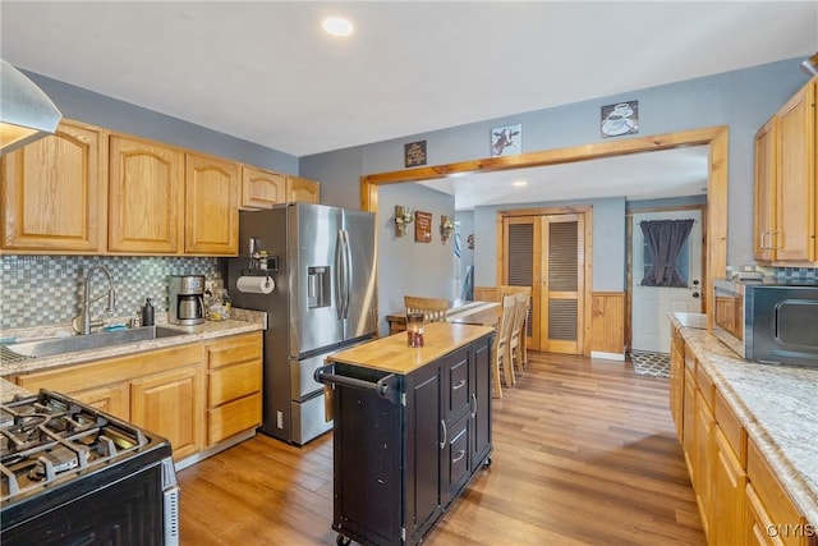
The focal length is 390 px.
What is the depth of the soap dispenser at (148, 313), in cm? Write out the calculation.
Opposite edges: (148, 297), (147, 326)
Physical size ≈ 20.5 cm
Apparent size = √((148 - 147)² + (326 - 297)²) = 29 px
Distance = focal length × physical size / apparent size = 390 × 20.5 / 29 = 275.7 cm
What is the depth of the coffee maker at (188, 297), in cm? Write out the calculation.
Opposite edges: (186, 275), (186, 325)
Physical size ≈ 36.8 cm
Apparent size = 325 - 275 = 50 px
Distance = focal length × physical size / apparent size = 390 × 36.8 / 50 = 287.0 cm
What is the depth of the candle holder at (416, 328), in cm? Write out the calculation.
Opposite edges: (416, 313), (416, 347)
Physical size ≈ 18.6 cm
Apparent size = 347 - 313 = 34 px
Distance = focal length × physical size / apparent size = 390 × 18.6 / 34 = 213.4 cm
